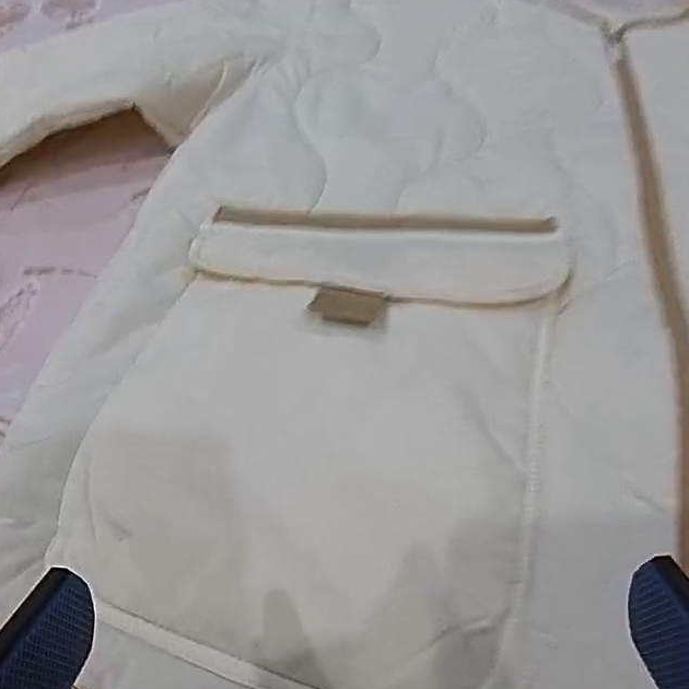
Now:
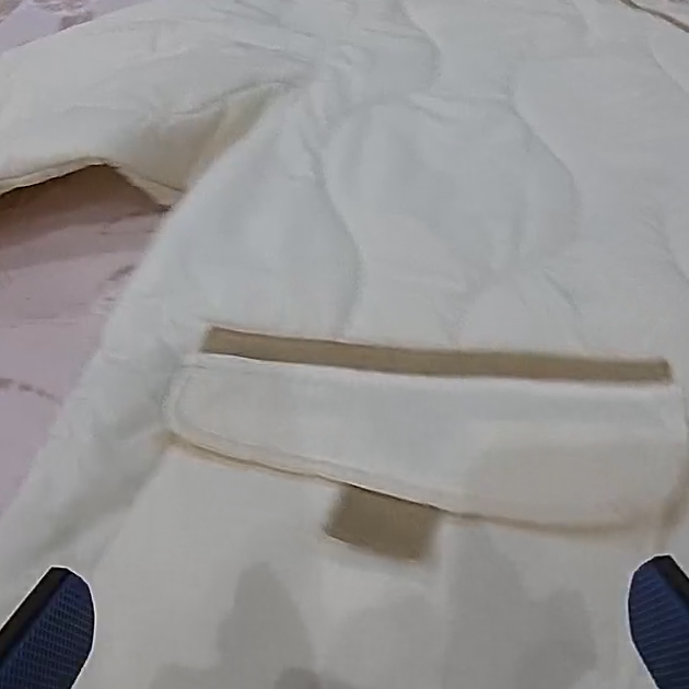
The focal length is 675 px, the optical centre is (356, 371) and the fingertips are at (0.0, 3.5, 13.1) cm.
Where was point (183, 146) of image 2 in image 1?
[189, 98]
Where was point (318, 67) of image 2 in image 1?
[288, 47]
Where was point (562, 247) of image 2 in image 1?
[472, 154]
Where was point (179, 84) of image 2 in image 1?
[186, 55]
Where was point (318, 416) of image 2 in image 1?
[300, 252]
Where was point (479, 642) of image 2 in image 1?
[422, 374]
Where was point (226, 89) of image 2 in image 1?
[223, 57]
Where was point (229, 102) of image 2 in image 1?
[224, 66]
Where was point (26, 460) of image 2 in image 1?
[70, 316]
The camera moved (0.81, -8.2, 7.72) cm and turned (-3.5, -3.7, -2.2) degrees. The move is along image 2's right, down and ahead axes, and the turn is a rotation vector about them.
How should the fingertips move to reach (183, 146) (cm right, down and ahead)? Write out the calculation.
Same point in image 1: (189, 98)
Lens distortion: too large to triangulate
Estimated depth ≈ 26.4 cm
Right of the camera ≈ -7.2 cm
Down from the camera ≈ -9.4 cm
From the fingertips = (right, down, depth) − fingertips = (-7.2, -9.4, 26.4) − (0.0, 3.5, 13.1) = (-7.2, -12.9, 13.3) cm
If I closed now, would that point be between the fingertips? no
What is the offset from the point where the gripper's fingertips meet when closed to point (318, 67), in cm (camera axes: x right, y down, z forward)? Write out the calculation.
Same point in image 1: (288, 47)
Lens distortion: too large to triangulate
Estimated depth ≈ 29.9 cm
Right of the camera ≈ -1.8 cm
Down from the camera ≈ -14.5 cm
From the fingertips = (right, down, depth) − fingertips = (-1.8, -14.5, 29.9) − (0.0, 3.5, 13.1) = (-1.8, -18.0, 16.8) cm
If I closed now, would that point be between the fingertips? no
